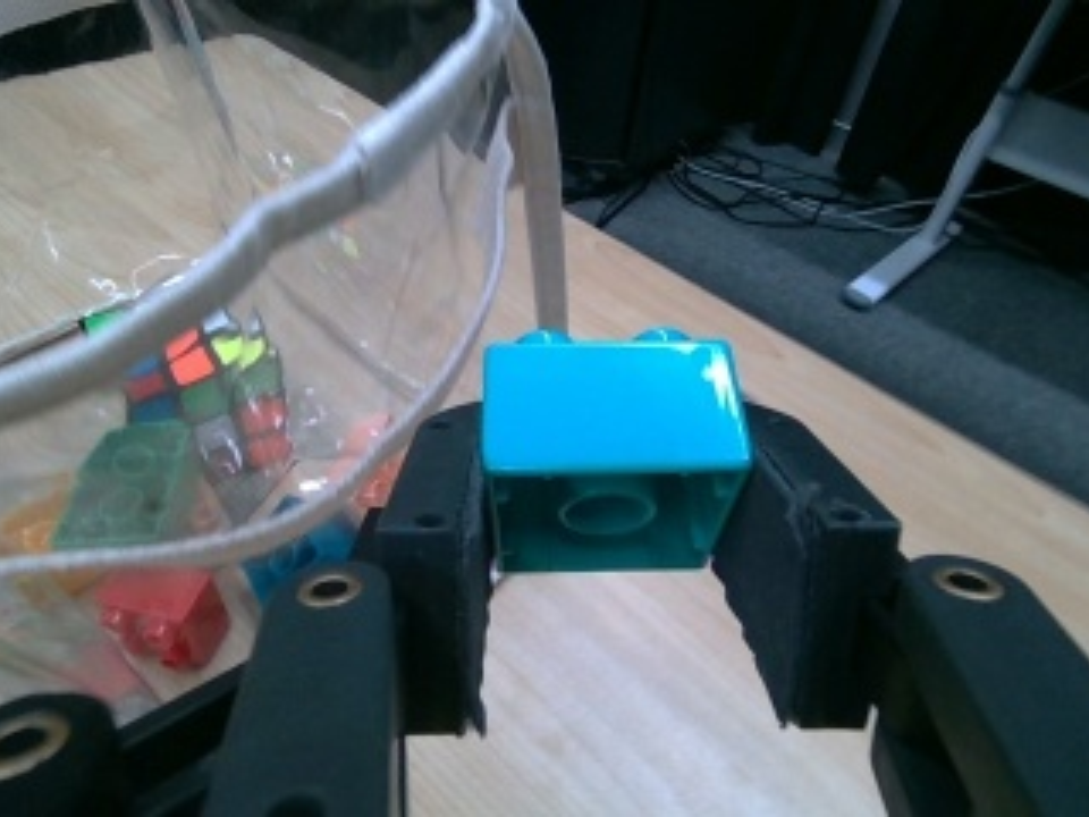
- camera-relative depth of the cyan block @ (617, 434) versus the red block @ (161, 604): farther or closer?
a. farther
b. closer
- b
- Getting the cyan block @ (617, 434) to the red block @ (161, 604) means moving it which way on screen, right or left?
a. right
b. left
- b
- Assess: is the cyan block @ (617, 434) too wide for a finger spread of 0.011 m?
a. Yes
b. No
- a
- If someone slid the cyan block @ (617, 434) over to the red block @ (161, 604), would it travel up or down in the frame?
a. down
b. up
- a
